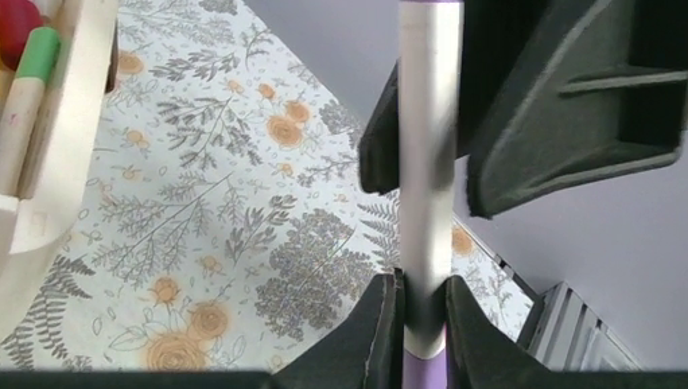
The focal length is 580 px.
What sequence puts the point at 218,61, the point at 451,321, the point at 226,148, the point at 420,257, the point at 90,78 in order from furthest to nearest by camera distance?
the point at 218,61, the point at 226,148, the point at 90,78, the point at 420,257, the point at 451,321

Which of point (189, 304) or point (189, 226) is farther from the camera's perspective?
point (189, 226)

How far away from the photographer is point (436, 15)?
0.119m

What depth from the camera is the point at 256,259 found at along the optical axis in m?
0.520

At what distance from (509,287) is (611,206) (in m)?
0.164

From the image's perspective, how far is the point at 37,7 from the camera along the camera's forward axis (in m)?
0.324

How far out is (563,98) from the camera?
12.7cm

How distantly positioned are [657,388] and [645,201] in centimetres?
71.3

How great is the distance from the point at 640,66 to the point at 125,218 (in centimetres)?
41.7

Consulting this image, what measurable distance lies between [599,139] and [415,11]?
0.206 ft

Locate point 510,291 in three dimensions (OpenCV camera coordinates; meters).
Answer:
(0.203, 0.118, 0.680)

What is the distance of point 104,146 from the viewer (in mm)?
508

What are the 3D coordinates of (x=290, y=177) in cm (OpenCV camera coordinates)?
(-5.1, -1.7, 59.9)

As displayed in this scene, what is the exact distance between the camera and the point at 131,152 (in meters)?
0.518

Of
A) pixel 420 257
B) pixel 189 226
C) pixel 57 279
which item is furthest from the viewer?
pixel 189 226

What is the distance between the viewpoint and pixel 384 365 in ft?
0.298

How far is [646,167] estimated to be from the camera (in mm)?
146

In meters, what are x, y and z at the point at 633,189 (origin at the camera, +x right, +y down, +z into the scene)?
(0.349, -0.007, 0.656)

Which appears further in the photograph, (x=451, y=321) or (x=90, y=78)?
(x=90, y=78)

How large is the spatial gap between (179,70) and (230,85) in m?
0.052

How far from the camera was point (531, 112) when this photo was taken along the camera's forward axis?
118 mm

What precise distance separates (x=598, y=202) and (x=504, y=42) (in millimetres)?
586

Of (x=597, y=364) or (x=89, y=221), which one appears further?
(x=597, y=364)
